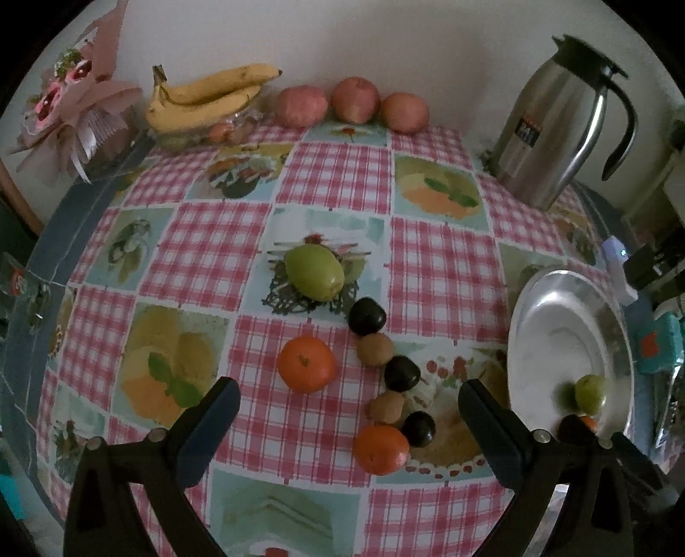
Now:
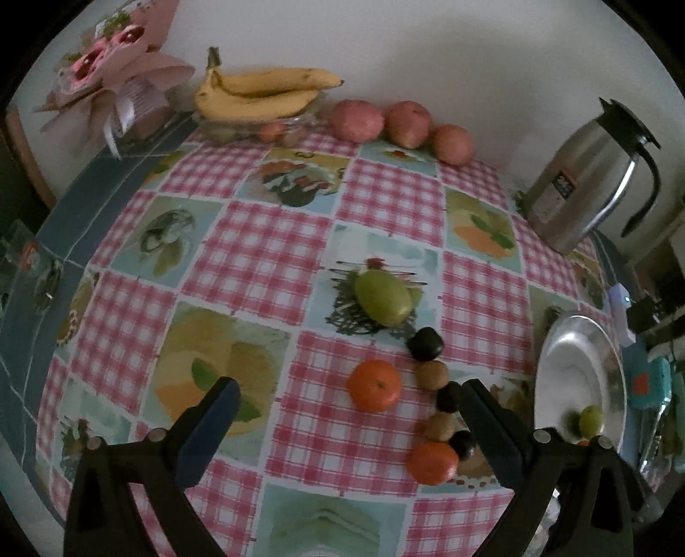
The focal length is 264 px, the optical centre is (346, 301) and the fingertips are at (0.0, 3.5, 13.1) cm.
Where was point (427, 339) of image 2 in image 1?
[366, 310]
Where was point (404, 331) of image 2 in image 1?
[344, 305]
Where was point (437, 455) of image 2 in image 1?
[381, 438]
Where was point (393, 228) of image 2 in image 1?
[334, 202]
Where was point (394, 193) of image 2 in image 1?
[338, 168]
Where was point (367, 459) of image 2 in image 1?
[310, 444]
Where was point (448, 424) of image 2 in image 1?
[394, 403]
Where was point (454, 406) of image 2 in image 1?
[407, 384]
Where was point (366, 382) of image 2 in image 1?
[290, 360]
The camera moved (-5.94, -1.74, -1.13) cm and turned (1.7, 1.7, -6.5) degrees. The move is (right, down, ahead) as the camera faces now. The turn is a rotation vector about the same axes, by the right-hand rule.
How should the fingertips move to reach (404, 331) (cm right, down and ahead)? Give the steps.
Same point in image 1: (344, 305)
Lens distortion: small
With the camera's turn undone = (344, 305) rotated by (-1.7, -1.7, 6.5) degrees = (335, 312)
Disparity in x = 335 - 404 = -69 px
Pixels from centre = 335 - 346 = -11 px
Depth = (focal length * move right - pixels from centre * move ahead) / disparity = (264 * (-5.94) - (-11) * (-1.13)) / (-69) = (-1568.16 - 12.43) / (-69) = -1580.59 / (-69) = 22.9 cm
Right of the camera = (x - centre x) * depth / focal length = (404 - 346) * 22.9 / 264 = 5.0 cm
Down from the camera = (y - centre y) * depth / focal length = (331 - 301) * 22.9 / 264 = 2.6 cm
Offset = (right, down, depth) - fingertips = (5.0, 2.6, 22.9) - (0.0, 3.5, 13.1) = (5.0, -0.9, 9.8) cm
Between the fingers? no
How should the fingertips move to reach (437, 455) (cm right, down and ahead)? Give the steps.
Same point in image 1: (381, 438)
Lens distortion: too large to triangulate
Estimated depth ≈ 15.8 cm
Right of the camera ≈ 6.5 cm
Down from the camera ≈ 11.0 cm
Offset = (right, down, depth) - fingertips = (6.5, 11.0, 15.8) - (0.0, 3.5, 13.1) = (6.5, 7.5, 2.7) cm
Between the fingers? no
